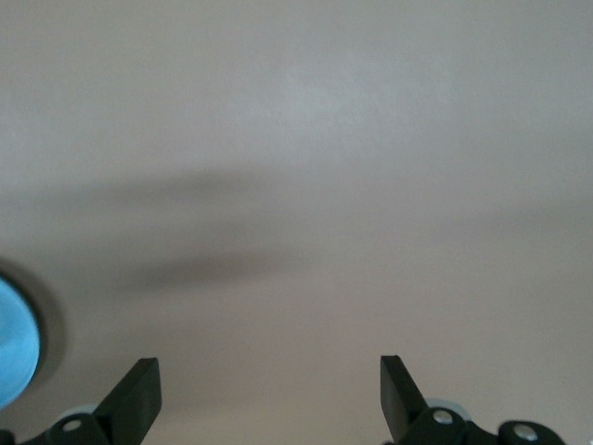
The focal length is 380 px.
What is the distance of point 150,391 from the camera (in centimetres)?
13.9

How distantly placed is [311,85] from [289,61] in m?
0.035

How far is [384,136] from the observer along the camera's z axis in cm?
43.9

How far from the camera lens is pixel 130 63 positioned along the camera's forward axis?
401 mm

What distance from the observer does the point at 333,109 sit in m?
0.428

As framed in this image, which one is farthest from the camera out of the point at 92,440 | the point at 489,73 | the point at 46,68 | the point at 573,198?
the point at 573,198

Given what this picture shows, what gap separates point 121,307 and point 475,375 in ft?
1.597

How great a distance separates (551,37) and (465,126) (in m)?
0.136

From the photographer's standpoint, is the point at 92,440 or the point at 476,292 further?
the point at 476,292

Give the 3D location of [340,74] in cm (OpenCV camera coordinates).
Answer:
(4.9, -16.5, 42.0)

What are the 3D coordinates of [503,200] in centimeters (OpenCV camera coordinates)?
(26.0, -2.7, 46.7)

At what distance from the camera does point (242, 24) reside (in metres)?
0.401

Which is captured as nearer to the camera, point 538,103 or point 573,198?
point 538,103

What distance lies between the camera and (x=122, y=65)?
0.401 meters

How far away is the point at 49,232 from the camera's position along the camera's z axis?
436mm

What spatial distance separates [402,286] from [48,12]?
0.505m

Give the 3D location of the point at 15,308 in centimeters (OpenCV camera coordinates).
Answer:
(-33.9, 10.3, 44.6)

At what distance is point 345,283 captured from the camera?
0.476 metres

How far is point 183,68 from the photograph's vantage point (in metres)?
0.406

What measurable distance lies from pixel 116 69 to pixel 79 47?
0.042 metres

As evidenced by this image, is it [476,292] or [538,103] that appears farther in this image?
[476,292]

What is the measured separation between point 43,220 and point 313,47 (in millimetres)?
368

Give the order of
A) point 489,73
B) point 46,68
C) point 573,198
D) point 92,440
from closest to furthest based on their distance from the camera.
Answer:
point 92,440
point 46,68
point 489,73
point 573,198
